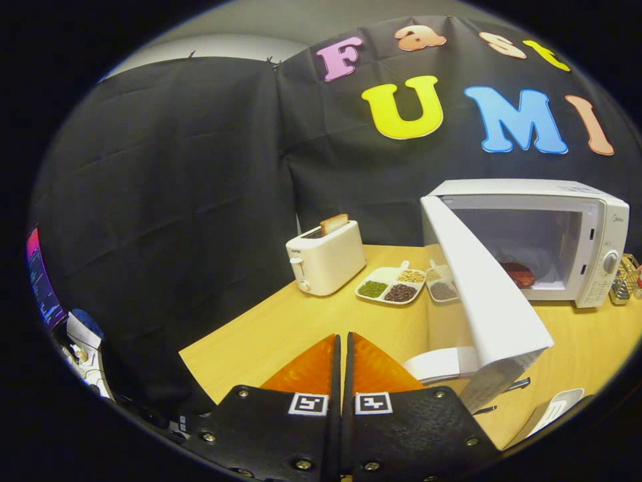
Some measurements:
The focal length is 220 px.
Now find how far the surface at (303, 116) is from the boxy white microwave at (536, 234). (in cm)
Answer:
102
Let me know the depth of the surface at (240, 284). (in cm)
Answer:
83
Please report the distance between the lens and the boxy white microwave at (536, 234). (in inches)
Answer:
13
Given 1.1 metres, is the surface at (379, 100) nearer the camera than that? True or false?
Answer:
True.
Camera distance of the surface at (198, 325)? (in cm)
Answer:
69
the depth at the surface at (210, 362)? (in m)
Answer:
0.35
